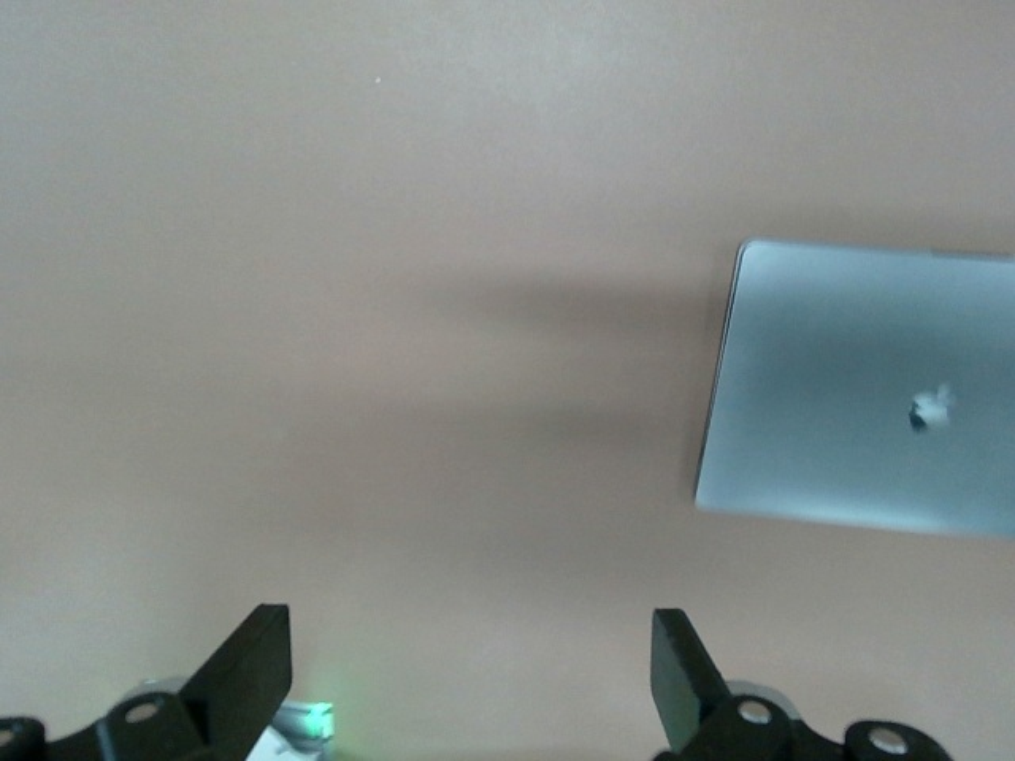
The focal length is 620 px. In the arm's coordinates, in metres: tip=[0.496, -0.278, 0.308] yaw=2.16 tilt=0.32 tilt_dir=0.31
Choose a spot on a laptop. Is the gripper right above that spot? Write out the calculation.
Laptop: pixel (861, 411)
Spot straight below the gripper: (536, 307)
Offset right in the picture ≈ 0.241 m
Offset up in the picture ≈ -0.075 m
Picture right, in the arm's axes = (cos(yaw), sin(yaw)) = (cos(2.16), sin(2.16)) = (-0.556, 0.831)
Picture up, in the arm's axes = (-sin(yaw), cos(yaw)) = (-0.831, -0.556)
Move = offset right · picture right + offset up · picture up = 0.241 · (-0.556, 0.831) + (-0.075) · (-0.831, -0.556) = (-0.072, 0.242) m
New position = tip + move = (0.496, -0.278) + (-0.072, 0.242) = (0.424, -0.036) m
Distance to move = √((-0.072)² + 0.242²) = 0.252 m
Lined up (within 0.02 m)? 0.252 ≥ 0.02, so no
